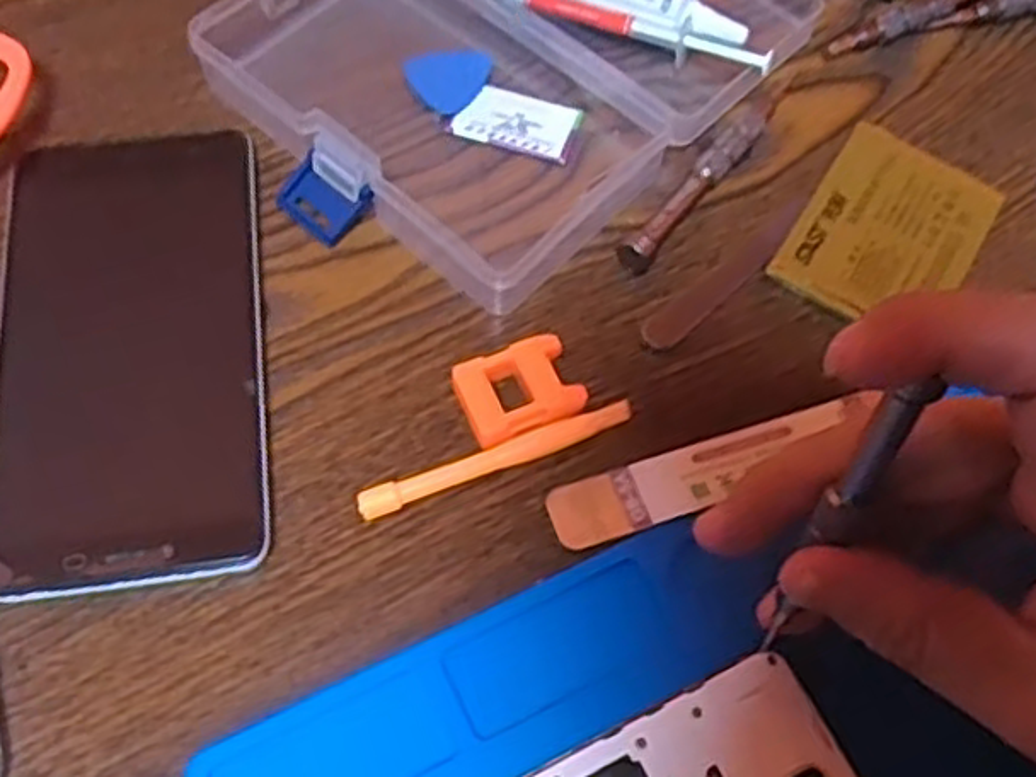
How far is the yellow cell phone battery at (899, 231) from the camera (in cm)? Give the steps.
Edges: (929, 153), (842, 315)
Physical span: about 6.0 cm
Span in pixels = sqrt((929 - 842)^2 + (315 - 153)^2) = 184 px
Focal length: about 1020 px
Distance = focal length * physical span / span in pixels = 1020 * 6.0 / 184 = 33.3 cm
